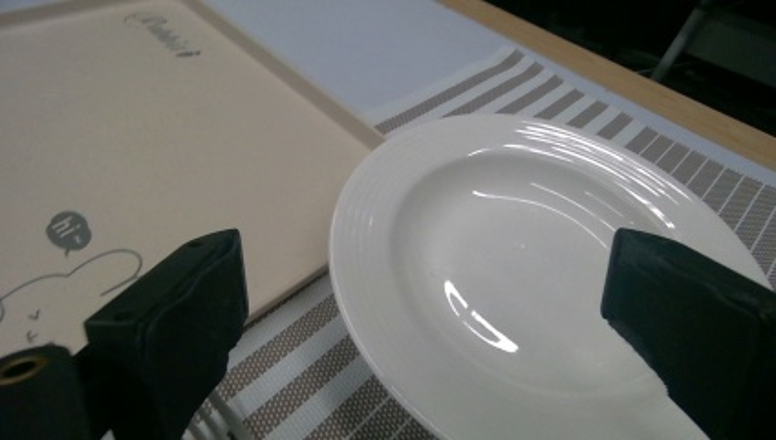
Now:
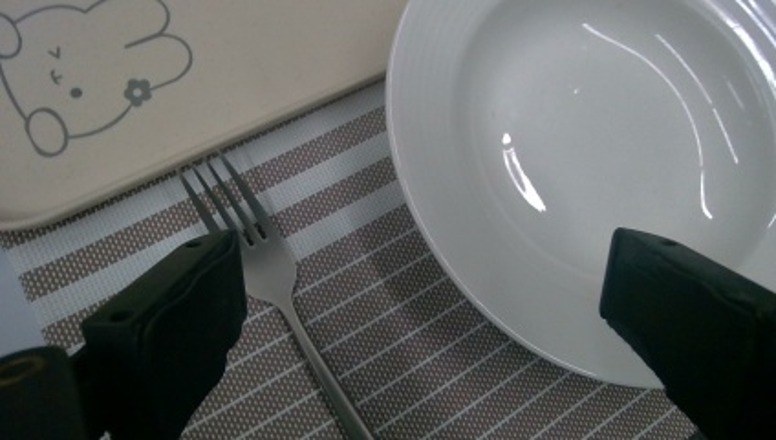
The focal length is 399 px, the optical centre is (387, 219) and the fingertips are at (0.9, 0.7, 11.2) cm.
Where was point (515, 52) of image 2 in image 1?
[433, 222]
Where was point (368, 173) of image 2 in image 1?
[332, 354]
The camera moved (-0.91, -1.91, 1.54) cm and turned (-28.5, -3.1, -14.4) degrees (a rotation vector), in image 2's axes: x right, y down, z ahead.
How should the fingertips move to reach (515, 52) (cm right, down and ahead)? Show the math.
Match in image 1: (433, 222)
Lens distortion: small
Corrected for the turn = (433, 222) rotated by (28.5, 3.1, 14.4) degrees = (487, 25)
Shift in x = 487 - 515 = -28 px
Pixels from centre = 487 - 387 = 100 px
Depth = (focal length · move right - pixels from centre · move ahead) / shift = (399 · (-0.91) - 100 · 1.54) / (-28) = (-363.09 - 154) / (-28) = -517.09 / (-28) = 18.5 cm
Right of the camera = (x - centre x) · depth / focal length = (515 - 387) · 18.5 / 399 = 5.9 cm
Down from the camera = (y - centre y) · depth / focal length = (52 - 219) · 18.5 / 399 = -7.7 cm
Offset = (right, down, depth) - fingertips = (5.9, -7.7, 18.5) - (0.9, 0.7, 11.2) = (5.0, -8.4, 7.3) cm
Would the fingertips close on that exact spot? no
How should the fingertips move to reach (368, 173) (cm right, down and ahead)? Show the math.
Match in image 1: (332, 354)
Lens distortion: small
Corrected for the turn = (332, 354) rotated by (28.5, 3.1, 14.4) degrees = (350, 137)
Shift in y = 137 - 173 = -36 px
Pixels from centre = 137 - 219 = -82 px
Depth = (focal length · move down - pixels from centre · move ahead) / shift = (399 · (-1.91) - (-82) · 1.54) / (-36) = (-762.09 - (-126.28)) / (-36) = -635.81 / (-36) = 17.7 cm
Right of the camera = (x - centre x) · depth / focal length = (368 - 387) · 17.7 / 399 = -0.8 cm
Down from the camera = (y - centre y) · depth / focal length = (173 - 219) · 17.7 / 399 = -2.0 cm
Offset = (right, down, depth) - fingertips = (-0.8, -2.0, 17.7) - (0.9, 0.7, 11.2) = (-1.7, -2.7, 6.5) cm
Would the fingertips close on that exact spot? no
